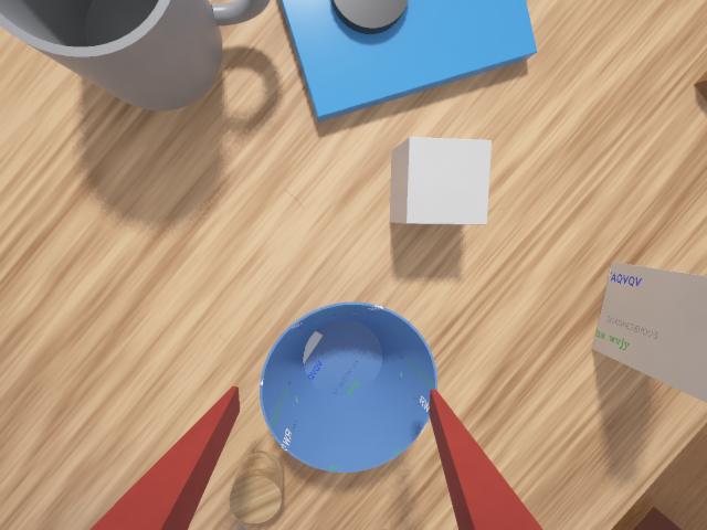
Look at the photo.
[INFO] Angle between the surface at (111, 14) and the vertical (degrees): 90 degrees
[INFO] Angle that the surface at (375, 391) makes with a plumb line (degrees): 26 degrees
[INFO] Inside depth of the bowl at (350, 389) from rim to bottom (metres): 0.045 m
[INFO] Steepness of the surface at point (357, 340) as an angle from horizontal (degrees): 0 degrees
